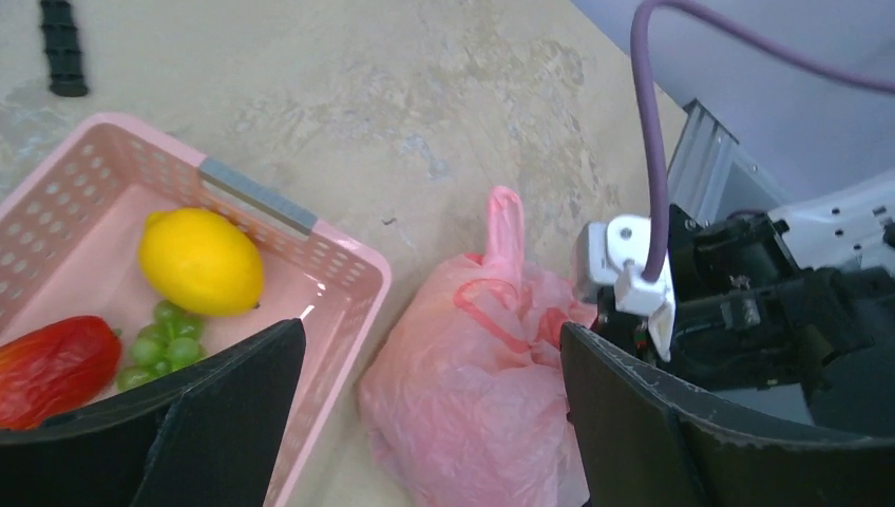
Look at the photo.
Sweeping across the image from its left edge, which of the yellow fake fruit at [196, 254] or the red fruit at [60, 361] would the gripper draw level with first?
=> The red fruit.
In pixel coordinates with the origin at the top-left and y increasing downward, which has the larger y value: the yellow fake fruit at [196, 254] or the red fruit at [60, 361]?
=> The red fruit.
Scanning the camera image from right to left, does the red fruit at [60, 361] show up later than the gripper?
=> Yes.
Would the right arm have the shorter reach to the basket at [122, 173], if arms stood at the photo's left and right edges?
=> No.
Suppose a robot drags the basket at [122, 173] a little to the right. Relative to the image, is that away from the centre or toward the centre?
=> Toward the centre.
